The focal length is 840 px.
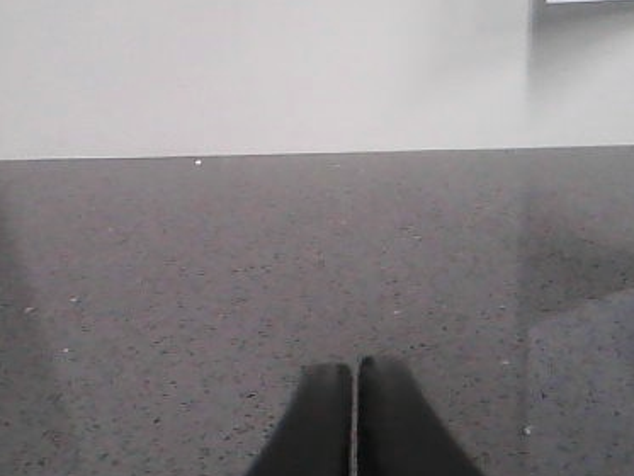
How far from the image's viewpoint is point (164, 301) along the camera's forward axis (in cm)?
41.1

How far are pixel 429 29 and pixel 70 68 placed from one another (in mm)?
274

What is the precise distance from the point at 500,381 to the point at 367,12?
362 millimetres

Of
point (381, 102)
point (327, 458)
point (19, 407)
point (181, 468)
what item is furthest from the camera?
point (381, 102)

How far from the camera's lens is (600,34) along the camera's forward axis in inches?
24.18

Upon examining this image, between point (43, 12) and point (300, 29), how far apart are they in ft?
0.627

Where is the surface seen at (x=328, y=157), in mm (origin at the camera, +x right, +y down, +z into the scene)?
(9, -60, 623)

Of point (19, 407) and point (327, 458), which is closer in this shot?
point (327, 458)

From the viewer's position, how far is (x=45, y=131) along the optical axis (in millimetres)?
663

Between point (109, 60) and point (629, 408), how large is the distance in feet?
1.540

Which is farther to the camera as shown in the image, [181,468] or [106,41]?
[106,41]

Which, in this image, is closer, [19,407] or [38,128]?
[19,407]

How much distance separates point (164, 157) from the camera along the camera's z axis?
2.120 ft

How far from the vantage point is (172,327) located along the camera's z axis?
15.28 inches

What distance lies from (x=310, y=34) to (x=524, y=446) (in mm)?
406

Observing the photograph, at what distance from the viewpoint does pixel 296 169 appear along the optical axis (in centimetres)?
59.8

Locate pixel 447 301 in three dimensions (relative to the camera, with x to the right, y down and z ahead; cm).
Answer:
(6.3, 3.1, 40.0)

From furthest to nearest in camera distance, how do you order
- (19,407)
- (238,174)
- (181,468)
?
(238,174)
(19,407)
(181,468)

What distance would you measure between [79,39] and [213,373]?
37.6 centimetres

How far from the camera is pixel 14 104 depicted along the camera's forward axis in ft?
2.153

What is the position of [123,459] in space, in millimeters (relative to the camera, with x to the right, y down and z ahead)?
(-68, 77, 301)

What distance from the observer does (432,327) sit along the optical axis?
37.9 cm

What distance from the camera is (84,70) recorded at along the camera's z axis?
643 millimetres
